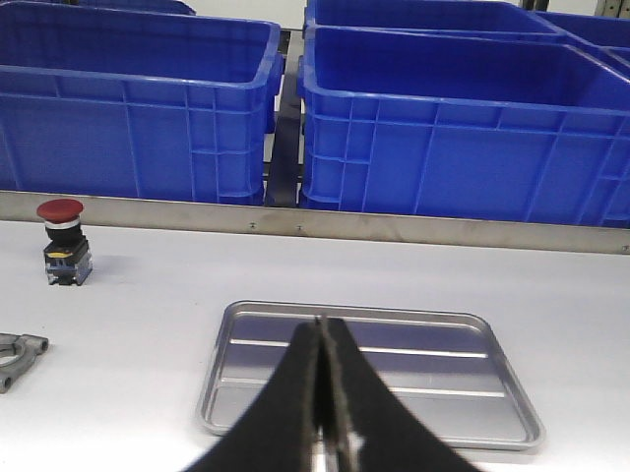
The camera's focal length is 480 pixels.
From the tips of the fingers, how far forward along the approach axis is the tray at (433, 374)?
a) 10.2 cm
b) 22.2 cm
Answer: b
For alignment with the tray at (433, 374), how much vertical motion in the tool frame does the gripper need?
a) 17.5 cm down
b) 17.5 cm up
Answer: a
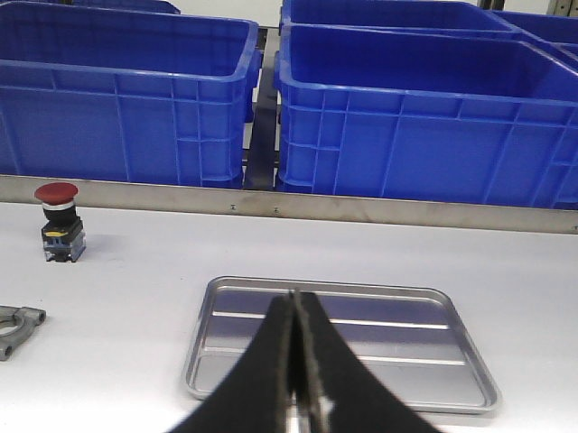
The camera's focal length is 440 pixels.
From the tips of the fingers, how far forward along the approach axis is the tray at (470, 362)?
a) 10.4 cm
b) 40.4 cm
c) 20.5 cm
Answer: c
For alignment with the tray at (470, 362), how much vertical motion in the tool frame does the gripper need?
a) 18.0 cm up
b) 18.0 cm down
Answer: b
